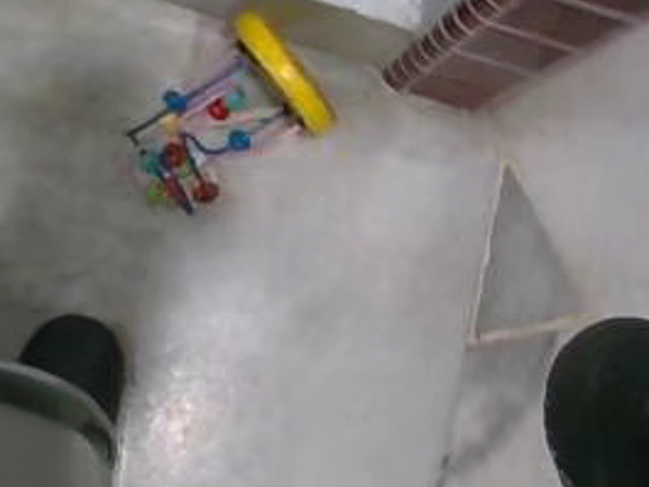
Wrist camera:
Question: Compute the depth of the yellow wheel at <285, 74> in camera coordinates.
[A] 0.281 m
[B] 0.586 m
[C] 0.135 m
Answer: B

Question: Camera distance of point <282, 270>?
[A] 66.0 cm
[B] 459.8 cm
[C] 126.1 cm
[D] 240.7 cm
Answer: A

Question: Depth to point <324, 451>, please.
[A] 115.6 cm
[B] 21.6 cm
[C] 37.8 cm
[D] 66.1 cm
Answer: D

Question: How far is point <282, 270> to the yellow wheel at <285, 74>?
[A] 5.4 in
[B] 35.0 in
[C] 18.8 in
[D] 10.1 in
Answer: A

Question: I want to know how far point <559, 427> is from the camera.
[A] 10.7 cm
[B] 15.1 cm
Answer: A

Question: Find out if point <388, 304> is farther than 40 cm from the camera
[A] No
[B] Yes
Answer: B

